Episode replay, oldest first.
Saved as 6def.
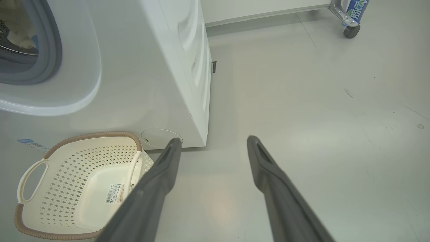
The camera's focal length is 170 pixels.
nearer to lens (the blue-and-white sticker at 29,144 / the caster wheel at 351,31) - the blue-and-white sticker
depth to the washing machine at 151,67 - 9.8 inches
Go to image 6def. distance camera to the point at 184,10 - 13.1 inches
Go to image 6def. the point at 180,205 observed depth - 16.3 inches
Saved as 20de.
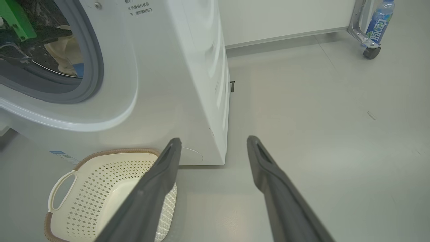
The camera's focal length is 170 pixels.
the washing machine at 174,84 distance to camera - 10.3 inches
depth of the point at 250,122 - 23.3 inches
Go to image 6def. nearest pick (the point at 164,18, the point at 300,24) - the point at 164,18
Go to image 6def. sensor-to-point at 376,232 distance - 12.3 inches
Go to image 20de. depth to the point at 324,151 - 18.3 inches
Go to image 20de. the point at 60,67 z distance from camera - 15.1 inches
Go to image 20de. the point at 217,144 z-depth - 15.5 inches
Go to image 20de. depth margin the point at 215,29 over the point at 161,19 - 8.9 inches
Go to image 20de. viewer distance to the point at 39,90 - 13.4 inches
